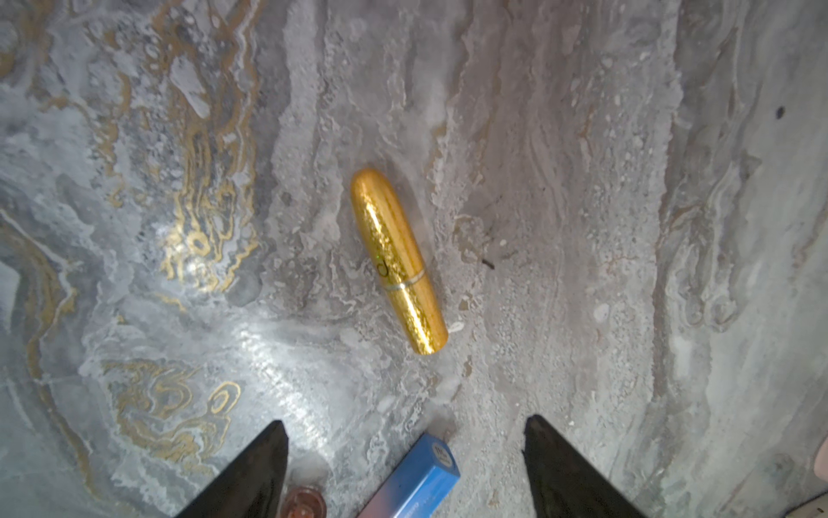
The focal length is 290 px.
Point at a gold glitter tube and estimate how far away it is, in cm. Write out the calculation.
Location: (392, 247)
Endpoints: (376, 270), (419, 252)
Size in pixels = sqrt((419 - 376)^2 + (270 - 252)^2) = 47 px
Real size: about 1.7 cm
Depth = focal length * real size / size in pixels = 290 * 1.7 / 47 = 10.5 cm
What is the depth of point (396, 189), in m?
0.115
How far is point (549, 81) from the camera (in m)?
0.117
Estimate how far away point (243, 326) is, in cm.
11.6
